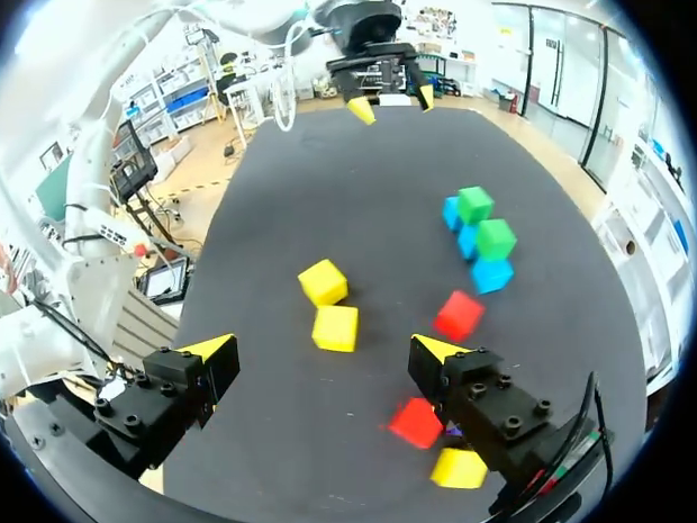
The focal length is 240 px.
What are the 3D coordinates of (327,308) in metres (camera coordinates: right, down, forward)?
(-0.017, 0.038, 0.189)

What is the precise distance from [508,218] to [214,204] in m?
1.854

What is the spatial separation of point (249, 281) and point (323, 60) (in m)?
3.987

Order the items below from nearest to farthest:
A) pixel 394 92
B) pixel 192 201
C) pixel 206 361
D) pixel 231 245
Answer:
pixel 206 361 < pixel 231 245 < pixel 192 201 < pixel 394 92

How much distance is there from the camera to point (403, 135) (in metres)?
0.440

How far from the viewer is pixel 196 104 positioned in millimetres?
2824

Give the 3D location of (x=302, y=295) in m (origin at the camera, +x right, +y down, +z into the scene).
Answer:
(-0.046, 0.034, 0.235)

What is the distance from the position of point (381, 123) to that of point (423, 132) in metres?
0.102

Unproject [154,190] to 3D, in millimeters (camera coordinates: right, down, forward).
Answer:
(-2184, -799, 1941)

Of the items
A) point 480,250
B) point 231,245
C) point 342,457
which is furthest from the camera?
point 231,245

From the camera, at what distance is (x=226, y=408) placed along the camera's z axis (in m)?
0.165

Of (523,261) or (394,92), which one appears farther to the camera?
(394,92)

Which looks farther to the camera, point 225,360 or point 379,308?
point 379,308

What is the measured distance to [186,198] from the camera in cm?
170.4

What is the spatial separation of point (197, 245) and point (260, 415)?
1493mm

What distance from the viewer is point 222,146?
2.287 meters

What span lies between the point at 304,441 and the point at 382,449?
6.3cm

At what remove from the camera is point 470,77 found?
298.5 cm

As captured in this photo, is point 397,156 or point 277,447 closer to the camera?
point 277,447

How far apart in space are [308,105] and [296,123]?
10.240 feet

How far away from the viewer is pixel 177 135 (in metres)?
3.008

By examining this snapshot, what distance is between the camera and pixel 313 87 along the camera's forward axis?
117.27 inches

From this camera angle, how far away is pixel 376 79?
8.703 ft
